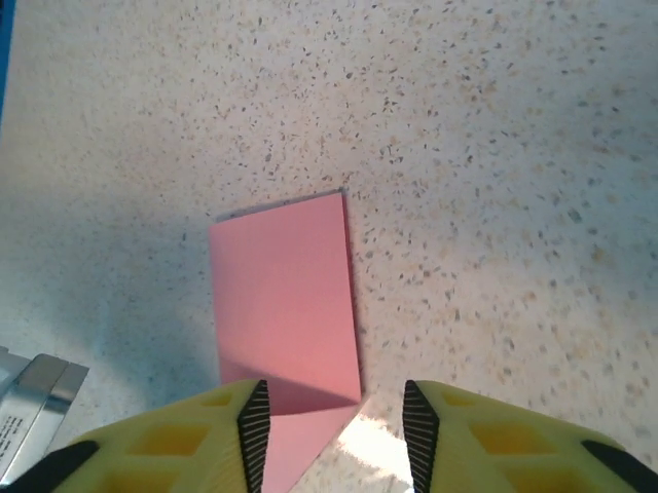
- Depth of the table at pixel column 494, row 154 from the viewer?
- 15.8 centimeters
- Depth reading at the surface at column 56, row 42?
- 40.3 centimeters
- distance camera the surface at column 513, row 107
- 15.5 centimeters
- How far is the surface at column 324, row 428 from where the picture was taken?
- 19.7 centimeters
- At what distance from the camera does the surface at column 640, row 301 appear?
- 13.0 centimeters
- From the camera, how far is the surface at column 297, row 203?
- 21.4 centimeters
- What is the Euclidean distance between the table at pixel column 494, row 154 and the surface at column 297, row 203?
- 10.0 centimeters
- Let me check the distance from the surface at column 56, row 42 to the surface at column 556, row 376.
- 51.1 centimeters
